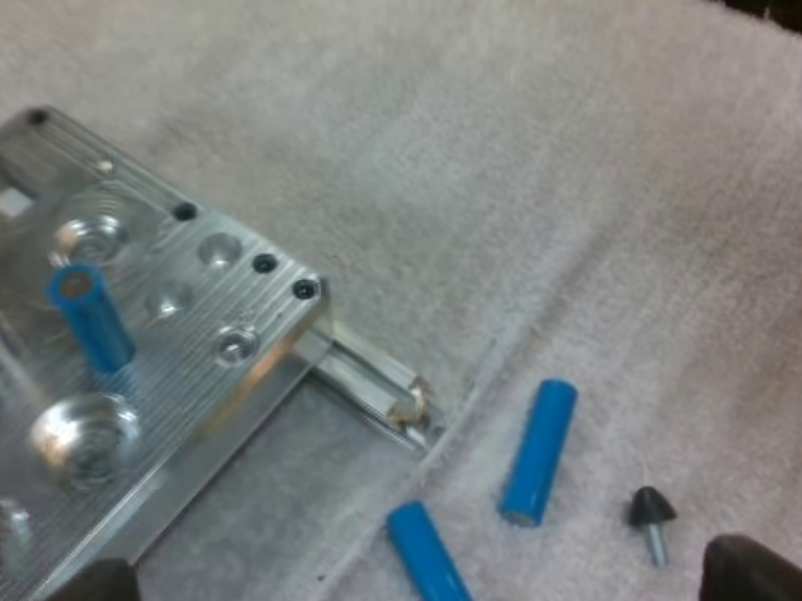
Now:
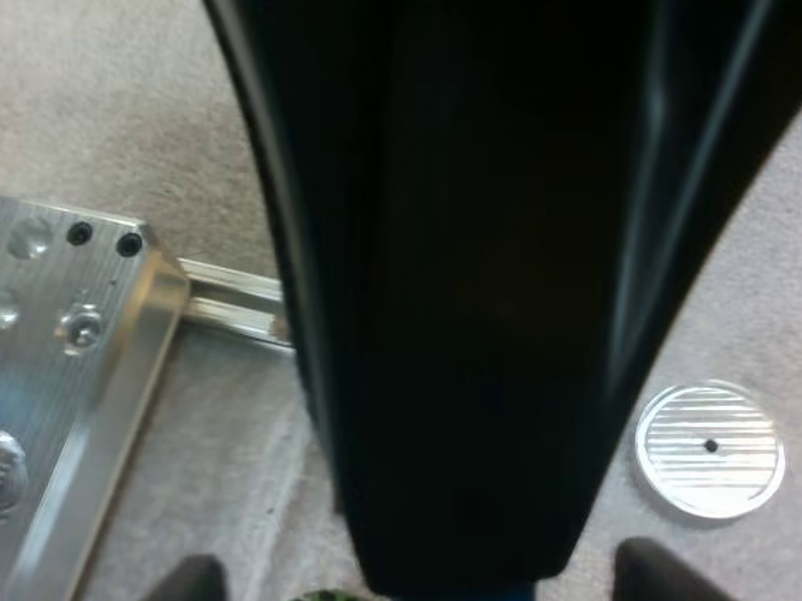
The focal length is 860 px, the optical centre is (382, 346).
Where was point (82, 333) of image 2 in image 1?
[231, 347]
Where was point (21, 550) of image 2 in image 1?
[104, 519]
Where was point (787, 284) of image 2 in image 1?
out of view
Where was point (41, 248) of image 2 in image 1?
[222, 261]
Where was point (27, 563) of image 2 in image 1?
[103, 534]
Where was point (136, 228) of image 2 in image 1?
[315, 277]
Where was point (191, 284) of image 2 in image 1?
[332, 344]
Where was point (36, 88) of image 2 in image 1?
[254, 129]
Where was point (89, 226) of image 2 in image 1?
[275, 261]
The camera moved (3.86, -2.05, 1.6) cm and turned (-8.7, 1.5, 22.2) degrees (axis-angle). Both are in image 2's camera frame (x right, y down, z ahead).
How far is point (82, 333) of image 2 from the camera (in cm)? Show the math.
Match in image 1: (231, 347)
Lens distortion: small
With the camera's turn undone = (231, 347) rotated by (8.7, -1.5, -22.2) degrees = (194, 281)
Parallax in x = 194 − 82 = 112 px
Pixels from centre = 194 − 382 = -188 px
Depth = (focal length × move right − pixels from centre × move ahead) ÷ parallax = (860 × 3.86 − (-188) × 1.6) ÷ 112 = (3319.6 − (-300.8)) ÷ 112 = 3620.4 ÷ 112 = 32.3 cm
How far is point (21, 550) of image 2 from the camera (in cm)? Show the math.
Match in image 1: (104, 519)
Lens distortion: small
With the camera's turn undone = (104, 519) rotated by (8.7, -1.5, -22.2) degrees = (147, 484)
Parallax in x = 147 − 21 = 126 px
Pixels from centre = 147 − 382 = -235 px
Depth = (focal length × move right − pixels from centre × move ahead) ÷ parallax = (860 × 3.86 − (-235) × 1.6) ÷ 126 = (3319.6 − (-376)) ÷ 126 = 3695.6 ÷ 126 = 29.3 cm
